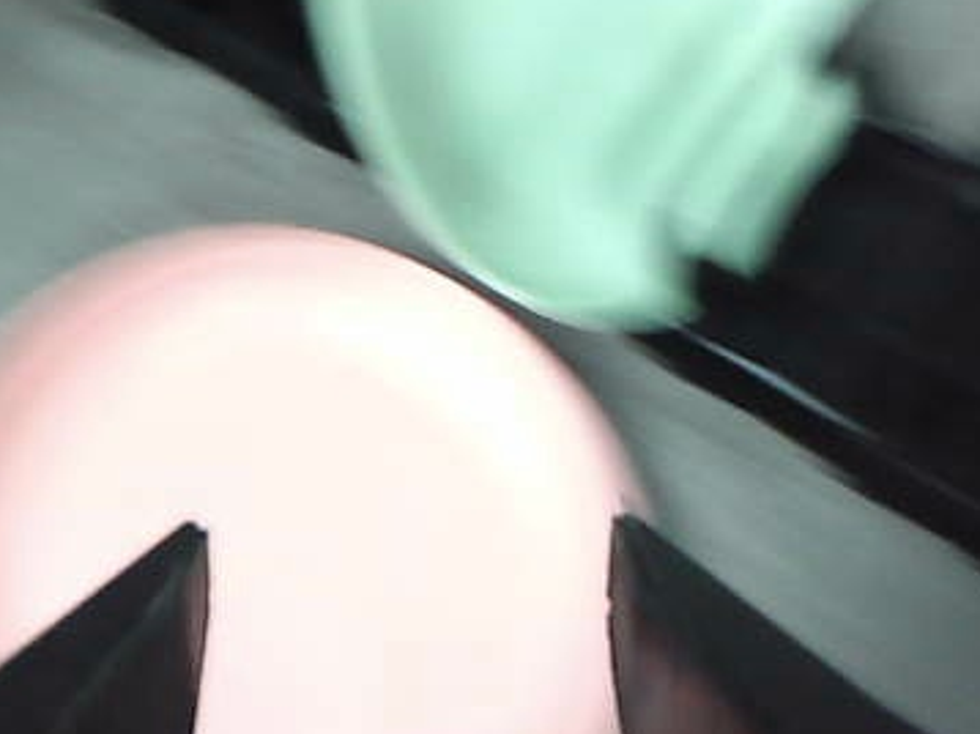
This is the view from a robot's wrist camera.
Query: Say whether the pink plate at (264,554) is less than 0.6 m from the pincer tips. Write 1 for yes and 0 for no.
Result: 1
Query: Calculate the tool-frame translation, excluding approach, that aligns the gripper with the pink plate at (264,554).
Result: left: 0.042 m, then down: 0.140 m
